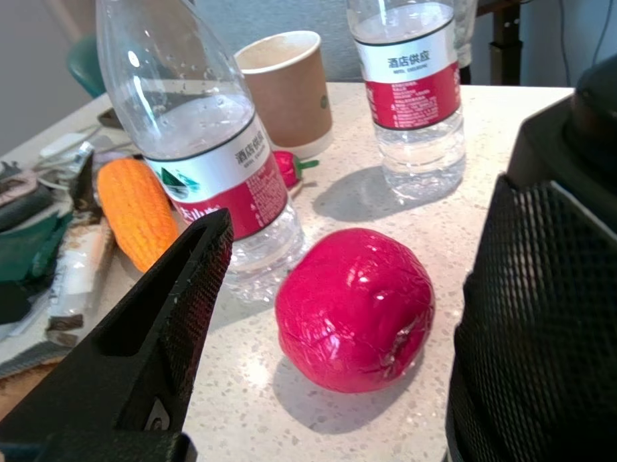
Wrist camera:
If an editor dragged the two together until they overlapped, respecting occlusion by depth, which of the red apple or the paper cup would get covered?
a. the red apple b. the paper cup
Answer:
b.
Using the usual image convention with the origin at the top-left corner, which has a greater row index: the red apple or the paper cup?
a. the paper cup b. the red apple
Answer:
b.
